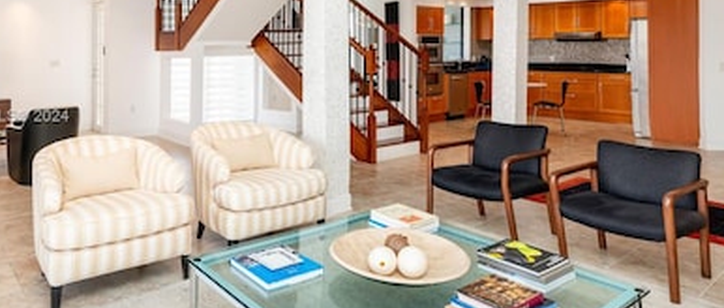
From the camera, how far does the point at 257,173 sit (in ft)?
14.0

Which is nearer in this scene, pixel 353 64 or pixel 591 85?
pixel 353 64

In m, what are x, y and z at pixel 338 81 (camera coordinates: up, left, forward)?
(0.58, 0.18, 4.86)

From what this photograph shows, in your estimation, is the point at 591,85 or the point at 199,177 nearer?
the point at 199,177

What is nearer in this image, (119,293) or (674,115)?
(119,293)

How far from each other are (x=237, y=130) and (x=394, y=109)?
145 inches

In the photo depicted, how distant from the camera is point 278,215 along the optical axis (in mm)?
4050

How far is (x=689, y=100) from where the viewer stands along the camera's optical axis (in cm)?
768

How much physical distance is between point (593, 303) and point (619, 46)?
969cm

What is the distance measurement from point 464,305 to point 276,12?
6.35 metres

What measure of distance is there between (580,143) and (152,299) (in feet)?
21.3

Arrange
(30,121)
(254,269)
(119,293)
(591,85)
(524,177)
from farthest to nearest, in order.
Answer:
(591,85)
(30,121)
(524,177)
(119,293)
(254,269)

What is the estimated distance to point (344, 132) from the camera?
197 inches

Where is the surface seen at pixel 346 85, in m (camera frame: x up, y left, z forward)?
(0.56, 0.12, 4.95)

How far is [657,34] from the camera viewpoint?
784 centimetres

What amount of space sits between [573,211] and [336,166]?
6.98 feet

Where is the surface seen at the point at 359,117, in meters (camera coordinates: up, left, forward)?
(0.47, 0.02, 7.81)

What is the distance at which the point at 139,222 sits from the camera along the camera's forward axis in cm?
335

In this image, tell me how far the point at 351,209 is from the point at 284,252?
2.23 metres

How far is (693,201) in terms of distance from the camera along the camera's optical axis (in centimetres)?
330

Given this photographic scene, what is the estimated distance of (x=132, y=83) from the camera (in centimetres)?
944

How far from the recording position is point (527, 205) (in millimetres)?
5066

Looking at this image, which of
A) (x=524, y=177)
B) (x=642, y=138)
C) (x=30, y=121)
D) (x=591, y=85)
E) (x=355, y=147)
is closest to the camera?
(x=524, y=177)
